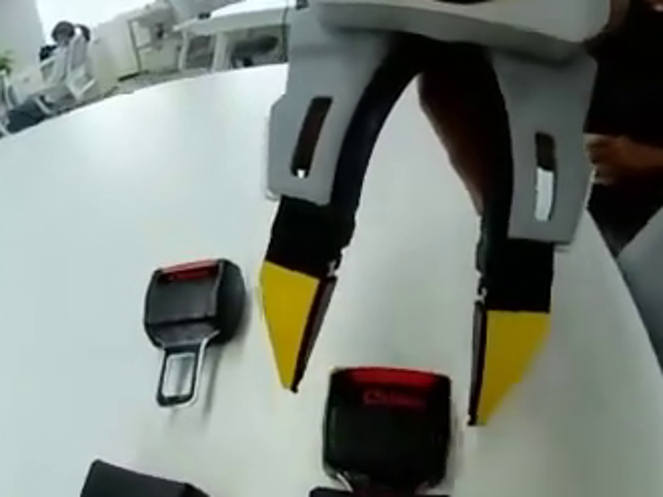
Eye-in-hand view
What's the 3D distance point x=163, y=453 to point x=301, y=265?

~115 mm

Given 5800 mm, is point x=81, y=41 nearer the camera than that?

yes

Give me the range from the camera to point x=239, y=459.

~168 mm

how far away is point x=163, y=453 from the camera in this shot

~172 mm

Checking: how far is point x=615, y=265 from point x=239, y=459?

~272 mm

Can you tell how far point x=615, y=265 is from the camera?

~254 mm

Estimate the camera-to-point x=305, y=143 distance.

~138 mm

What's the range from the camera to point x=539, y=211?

~127 mm

